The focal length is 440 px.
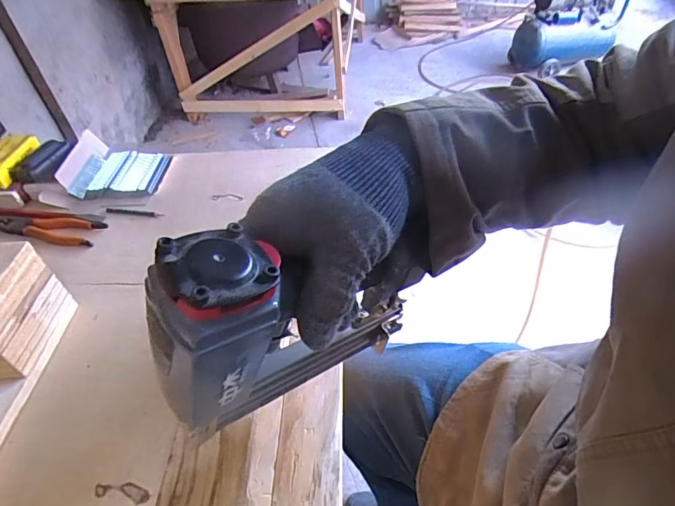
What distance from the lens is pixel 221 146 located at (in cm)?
183.9

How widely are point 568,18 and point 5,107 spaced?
223.8 centimetres

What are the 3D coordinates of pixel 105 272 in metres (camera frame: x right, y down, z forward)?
(-0.334, 0.027, 0.644)

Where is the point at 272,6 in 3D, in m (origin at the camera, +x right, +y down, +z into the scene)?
(-0.230, -0.871, 1.533)

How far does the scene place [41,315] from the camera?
1.767 ft

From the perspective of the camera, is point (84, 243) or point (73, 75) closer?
point (84, 243)

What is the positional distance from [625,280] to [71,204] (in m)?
0.801

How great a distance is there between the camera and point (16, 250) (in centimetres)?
50.9

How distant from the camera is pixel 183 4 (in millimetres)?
1543

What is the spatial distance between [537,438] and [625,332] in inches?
8.30

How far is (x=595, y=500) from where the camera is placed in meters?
0.203

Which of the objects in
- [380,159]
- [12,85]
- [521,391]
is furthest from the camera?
[12,85]

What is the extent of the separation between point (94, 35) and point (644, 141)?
5.830 ft

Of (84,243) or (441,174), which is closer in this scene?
(441,174)

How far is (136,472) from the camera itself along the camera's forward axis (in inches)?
17.57

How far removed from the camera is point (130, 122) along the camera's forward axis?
177.7 centimetres

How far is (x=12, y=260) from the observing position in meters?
0.501

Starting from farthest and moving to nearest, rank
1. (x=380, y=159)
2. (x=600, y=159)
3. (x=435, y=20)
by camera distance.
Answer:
1. (x=435, y=20)
2. (x=600, y=159)
3. (x=380, y=159)

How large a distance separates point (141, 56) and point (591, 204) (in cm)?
193.8

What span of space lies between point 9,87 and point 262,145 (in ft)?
2.766

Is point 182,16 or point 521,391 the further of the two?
point 182,16

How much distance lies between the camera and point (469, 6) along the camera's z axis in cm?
234.3

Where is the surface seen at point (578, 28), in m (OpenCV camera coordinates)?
(1.155, -1.073, 2.035)
